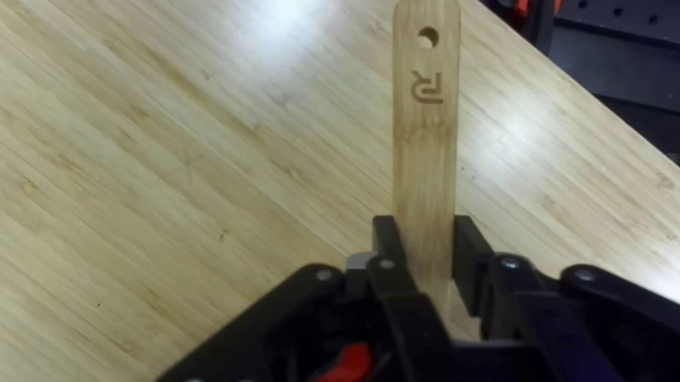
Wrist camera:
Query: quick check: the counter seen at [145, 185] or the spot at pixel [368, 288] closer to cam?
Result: spot at pixel [368, 288]
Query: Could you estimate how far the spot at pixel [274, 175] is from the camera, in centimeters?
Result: 24.7
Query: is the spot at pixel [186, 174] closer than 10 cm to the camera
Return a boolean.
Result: False
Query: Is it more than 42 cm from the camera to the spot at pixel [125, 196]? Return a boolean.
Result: False
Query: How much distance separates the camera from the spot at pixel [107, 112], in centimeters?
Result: 24.6
